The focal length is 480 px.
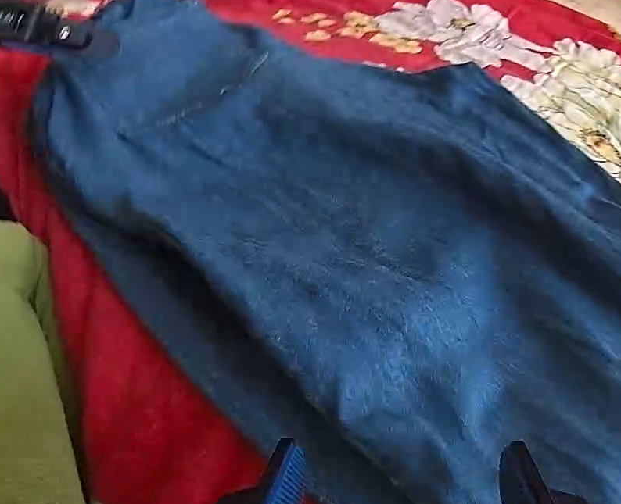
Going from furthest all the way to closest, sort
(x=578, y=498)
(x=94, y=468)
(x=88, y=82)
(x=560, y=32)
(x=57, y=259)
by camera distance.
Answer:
(x=560, y=32) > (x=88, y=82) > (x=57, y=259) > (x=94, y=468) > (x=578, y=498)

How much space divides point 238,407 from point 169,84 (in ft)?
0.659

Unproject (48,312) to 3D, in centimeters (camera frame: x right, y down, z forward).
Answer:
(-12.7, 2.3, 20.5)

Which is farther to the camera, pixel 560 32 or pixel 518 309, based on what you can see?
pixel 560 32

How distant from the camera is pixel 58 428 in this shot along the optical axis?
162 mm

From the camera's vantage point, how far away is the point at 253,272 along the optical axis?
0.184 m

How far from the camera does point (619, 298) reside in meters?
0.162

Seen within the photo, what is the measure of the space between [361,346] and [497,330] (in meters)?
0.051

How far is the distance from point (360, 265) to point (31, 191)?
196 mm

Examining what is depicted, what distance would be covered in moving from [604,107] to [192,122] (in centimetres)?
30.8

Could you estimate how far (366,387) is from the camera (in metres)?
0.148

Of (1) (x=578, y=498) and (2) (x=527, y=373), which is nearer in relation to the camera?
(1) (x=578, y=498)

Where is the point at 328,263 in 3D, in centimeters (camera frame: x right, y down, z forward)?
(0.7, 0.4, 18.5)

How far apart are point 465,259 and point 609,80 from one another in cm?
35.1

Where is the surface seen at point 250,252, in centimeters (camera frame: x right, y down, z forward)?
(-2.4, 0.0, 19.1)

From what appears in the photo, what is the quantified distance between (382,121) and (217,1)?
1.102ft

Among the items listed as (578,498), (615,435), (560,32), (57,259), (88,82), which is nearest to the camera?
(578,498)

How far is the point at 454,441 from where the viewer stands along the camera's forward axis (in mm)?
137

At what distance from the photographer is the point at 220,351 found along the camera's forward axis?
16.6cm

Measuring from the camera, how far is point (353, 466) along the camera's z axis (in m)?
0.137

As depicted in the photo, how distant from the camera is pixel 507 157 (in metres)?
0.231

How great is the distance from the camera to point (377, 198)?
0.208 meters

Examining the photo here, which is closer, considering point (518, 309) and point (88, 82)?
point (518, 309)
